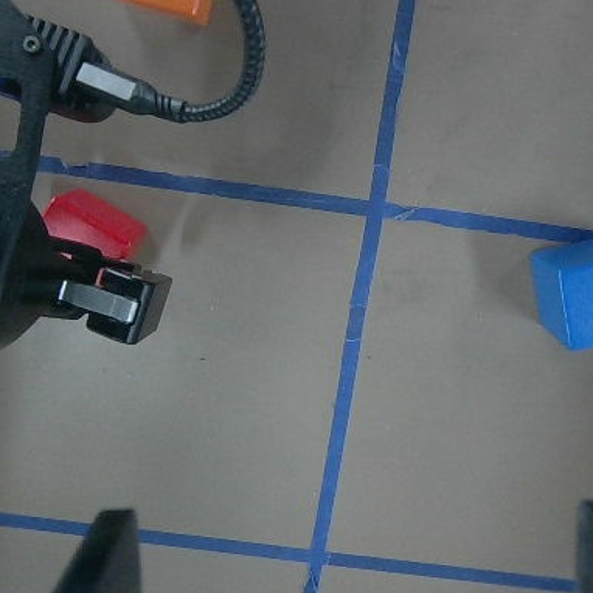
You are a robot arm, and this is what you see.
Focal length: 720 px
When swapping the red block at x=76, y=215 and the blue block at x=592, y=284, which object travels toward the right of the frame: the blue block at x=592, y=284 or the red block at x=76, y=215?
the red block
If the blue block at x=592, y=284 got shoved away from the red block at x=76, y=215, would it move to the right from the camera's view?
yes
